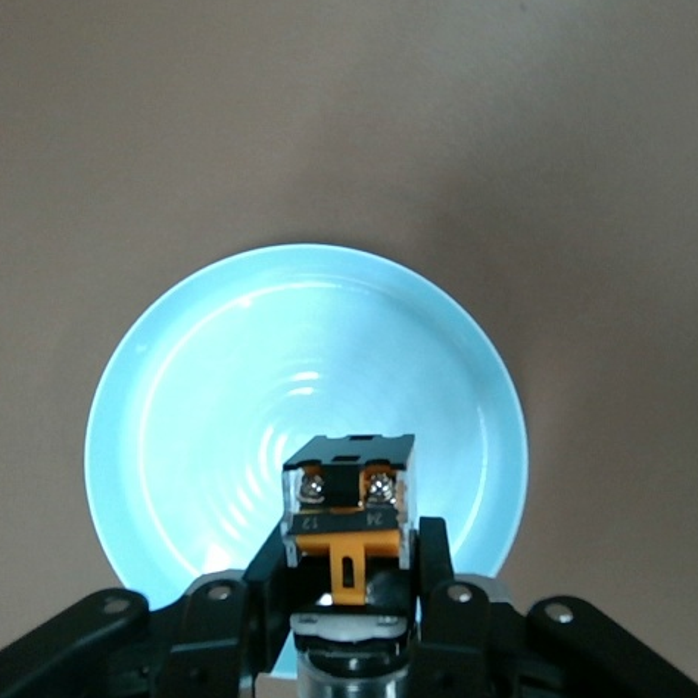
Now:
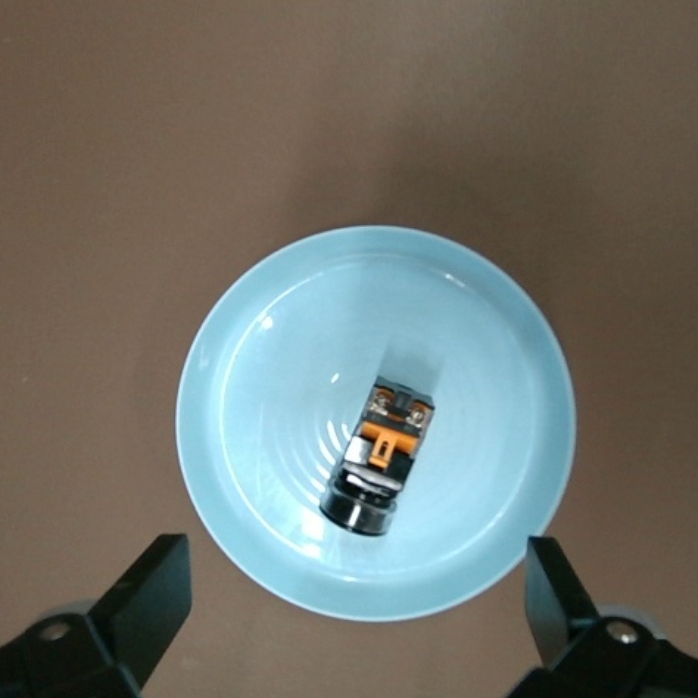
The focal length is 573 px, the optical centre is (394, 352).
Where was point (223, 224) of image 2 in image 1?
[193, 207]
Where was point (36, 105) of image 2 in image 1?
[11, 24]
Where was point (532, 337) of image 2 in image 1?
[497, 406]
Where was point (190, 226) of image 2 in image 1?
[157, 200]
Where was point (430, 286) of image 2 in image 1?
[402, 327]
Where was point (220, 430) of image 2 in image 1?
[138, 430]
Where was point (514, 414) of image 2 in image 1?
[460, 481]
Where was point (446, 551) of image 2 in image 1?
hidden
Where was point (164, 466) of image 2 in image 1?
[69, 453]
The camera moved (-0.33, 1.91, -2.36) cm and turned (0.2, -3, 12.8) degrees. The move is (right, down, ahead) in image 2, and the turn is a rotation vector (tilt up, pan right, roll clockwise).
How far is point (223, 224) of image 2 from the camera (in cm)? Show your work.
Match in image 1: (193, 207)
Lens distortion: small
Without the rotation = (193, 207) rotated by (-0.2, 3, -12.8) degrees = (200, 256)
Parallax in y = 256 − 224 = 32 px
Pixels from centre = 256 − 352 = -96 px
Depth = (focal length × move down − pixels from centre × move ahead) / parallax = (573 × 1.91 − (-96) × (-2.36)) / 32 = (1094.43 − 226.56) / 32 = 867.87 / 32 = 27.1 cm
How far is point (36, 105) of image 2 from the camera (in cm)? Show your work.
Match in image 1: (11, 24)
Lens distortion: small
Without the rotation = (11, 24) rotated by (-0.2, 3, -12.8) degrees = (-6, 124)
Parallax in x = -6 − 36 = -42 px
Pixels from centre = -6 − 394 = -400 px
Depth = (focal length × move right − pixels from centre × move ahead) / parallax = (573 × (-0.33) − (-400) × (-2.36)) / (-42) = (-189.09 − 944) / (-42) = -1133.09 / (-42) = 27.0 cm
